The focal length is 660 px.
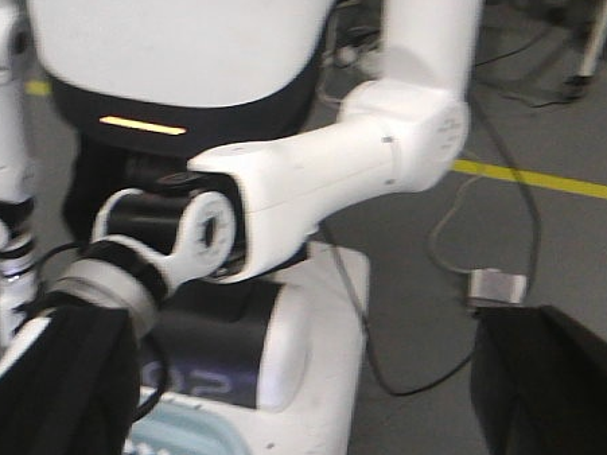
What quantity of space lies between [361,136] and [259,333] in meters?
0.458

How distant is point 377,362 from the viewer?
55.78 inches

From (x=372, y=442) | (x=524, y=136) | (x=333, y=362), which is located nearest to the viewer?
(x=333, y=362)

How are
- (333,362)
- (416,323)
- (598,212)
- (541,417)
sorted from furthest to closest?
(598,212), (416,323), (333,362), (541,417)

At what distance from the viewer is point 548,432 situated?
0.091 m

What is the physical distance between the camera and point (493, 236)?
1.698m

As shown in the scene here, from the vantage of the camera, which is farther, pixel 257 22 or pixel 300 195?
pixel 257 22

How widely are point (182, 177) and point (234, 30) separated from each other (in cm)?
15.6

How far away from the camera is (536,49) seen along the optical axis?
2.408 metres

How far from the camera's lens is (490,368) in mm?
110

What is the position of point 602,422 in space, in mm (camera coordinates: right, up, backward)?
(40, -26, -92)

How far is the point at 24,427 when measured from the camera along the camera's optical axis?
0.289 feet

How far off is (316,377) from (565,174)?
120.1cm

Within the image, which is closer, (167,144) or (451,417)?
(167,144)

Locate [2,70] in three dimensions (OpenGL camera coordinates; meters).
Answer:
(-0.324, 0.169, -0.708)

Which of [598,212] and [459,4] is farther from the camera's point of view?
[598,212]

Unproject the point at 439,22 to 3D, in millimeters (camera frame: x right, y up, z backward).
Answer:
(112, 170, -538)

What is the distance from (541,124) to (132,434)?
72.94 inches

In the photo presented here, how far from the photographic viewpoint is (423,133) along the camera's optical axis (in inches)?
21.69

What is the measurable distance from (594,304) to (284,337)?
0.930m

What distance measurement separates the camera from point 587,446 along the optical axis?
0.088 metres

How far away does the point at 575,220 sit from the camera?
5.751ft

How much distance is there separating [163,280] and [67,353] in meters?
0.285
